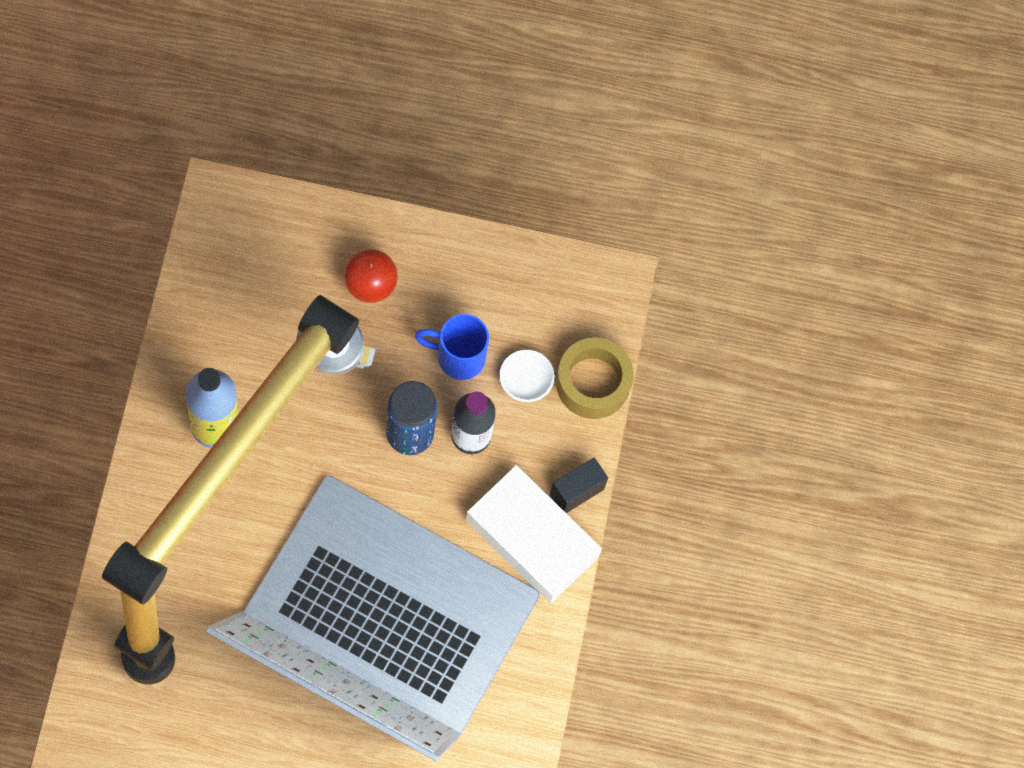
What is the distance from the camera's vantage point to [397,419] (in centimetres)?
384.4

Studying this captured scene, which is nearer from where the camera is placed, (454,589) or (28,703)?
(454,589)

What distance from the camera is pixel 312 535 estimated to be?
3.918m

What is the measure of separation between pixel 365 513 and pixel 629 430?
0.906 metres

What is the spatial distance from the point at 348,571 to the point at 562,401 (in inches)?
15.77

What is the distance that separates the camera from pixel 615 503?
469.2 centimetres

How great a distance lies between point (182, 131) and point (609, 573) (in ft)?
3.543

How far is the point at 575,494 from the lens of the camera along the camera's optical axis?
3906 millimetres

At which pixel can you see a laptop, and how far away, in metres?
(382,618), 3.887 metres

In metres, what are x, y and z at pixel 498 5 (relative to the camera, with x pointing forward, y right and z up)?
(4.968, -0.024, 0.678)

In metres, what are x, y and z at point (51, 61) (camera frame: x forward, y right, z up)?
(4.878, -0.811, 0.568)

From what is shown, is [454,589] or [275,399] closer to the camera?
[275,399]

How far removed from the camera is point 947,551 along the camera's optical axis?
15.431ft

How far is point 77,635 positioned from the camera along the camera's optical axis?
3864mm

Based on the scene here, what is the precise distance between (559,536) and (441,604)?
19.2 centimetres

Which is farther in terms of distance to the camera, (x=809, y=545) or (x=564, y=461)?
(x=809, y=545)

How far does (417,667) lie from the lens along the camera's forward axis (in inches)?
152.30

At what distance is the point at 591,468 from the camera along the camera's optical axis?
3920 millimetres
